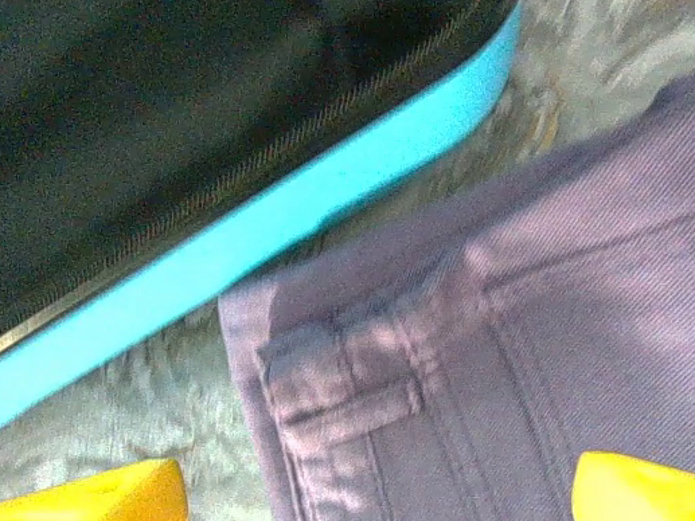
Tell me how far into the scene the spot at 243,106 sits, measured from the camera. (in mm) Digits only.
235
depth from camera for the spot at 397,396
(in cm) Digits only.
19.4
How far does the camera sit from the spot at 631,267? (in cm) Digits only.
17.0
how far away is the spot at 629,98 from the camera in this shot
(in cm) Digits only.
20.9
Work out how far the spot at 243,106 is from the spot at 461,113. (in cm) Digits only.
9.9
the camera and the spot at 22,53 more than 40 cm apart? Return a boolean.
False
